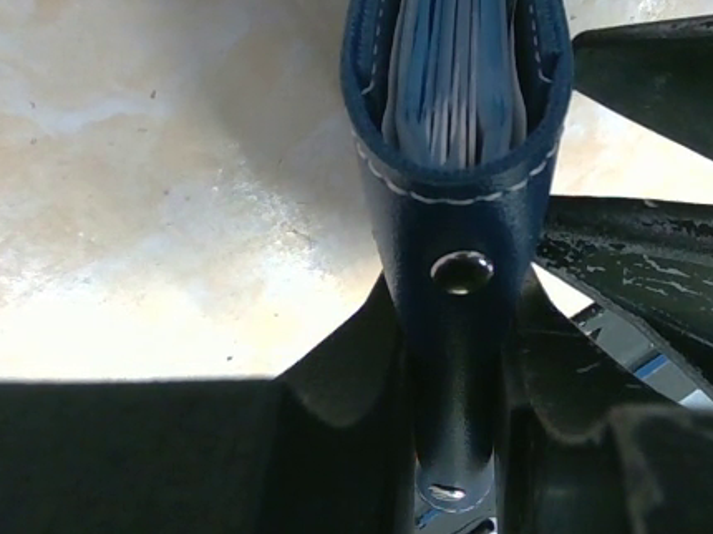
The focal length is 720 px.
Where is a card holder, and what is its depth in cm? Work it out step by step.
Position in the image: (453, 209)
Endpoints: (358, 158), (551, 180)
Size in the image = √((551 - 358)² + (180 - 158)²) = 194 px
Real size ≈ 1.9 cm
Distance from the camera = focal length × real size / size in the image = 720 × 1.9 / 194 = 7.1 cm
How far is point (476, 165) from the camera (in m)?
0.07
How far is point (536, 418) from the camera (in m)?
0.07
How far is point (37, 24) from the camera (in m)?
0.11
